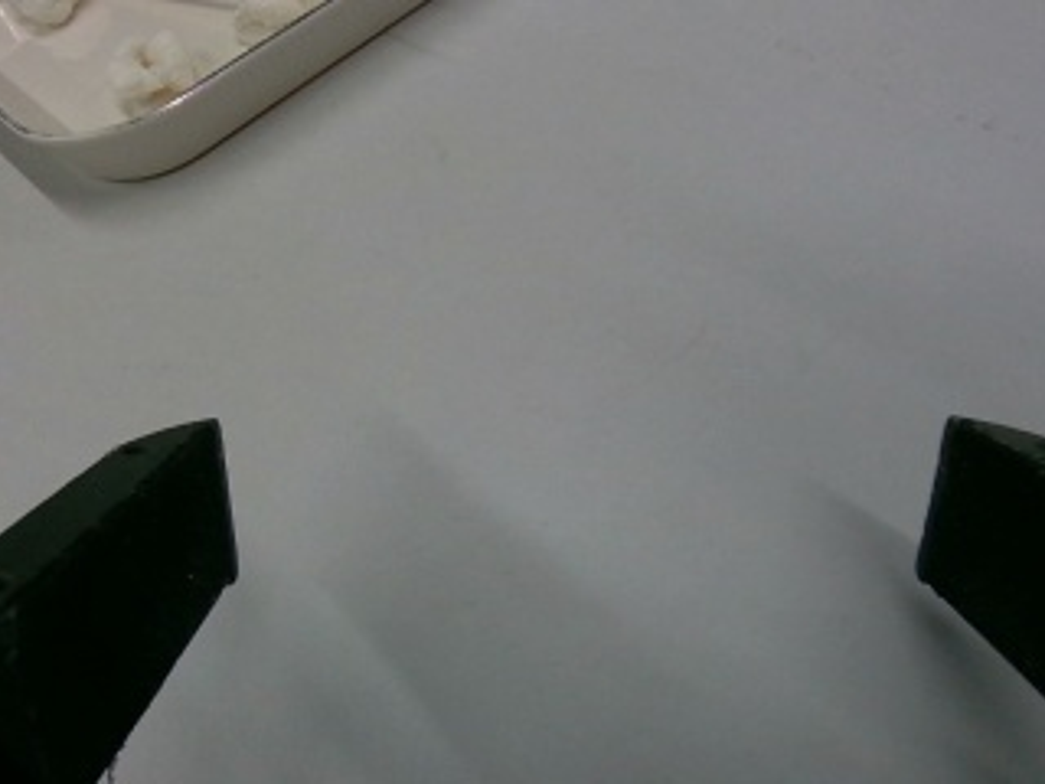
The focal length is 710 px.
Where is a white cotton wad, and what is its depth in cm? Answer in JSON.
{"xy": [155, 70], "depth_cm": 18.7}
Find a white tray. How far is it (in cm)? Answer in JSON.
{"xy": [31, 70], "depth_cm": 21.4}
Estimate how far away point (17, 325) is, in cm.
15.5
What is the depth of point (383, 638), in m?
0.106
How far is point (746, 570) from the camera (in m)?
0.105
